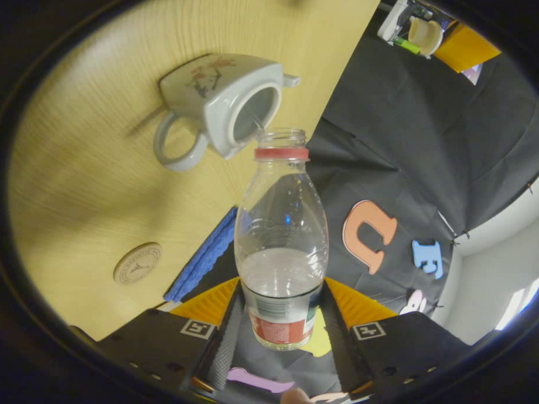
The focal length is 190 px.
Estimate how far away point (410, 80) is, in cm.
61.3
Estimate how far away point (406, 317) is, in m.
0.062
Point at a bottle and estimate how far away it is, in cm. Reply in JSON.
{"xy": [280, 224], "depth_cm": 9.3}
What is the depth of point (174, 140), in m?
0.139
